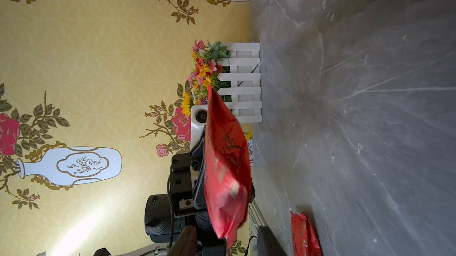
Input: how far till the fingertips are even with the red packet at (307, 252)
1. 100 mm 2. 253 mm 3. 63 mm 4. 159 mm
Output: 1
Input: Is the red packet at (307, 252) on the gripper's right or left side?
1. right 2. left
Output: 1
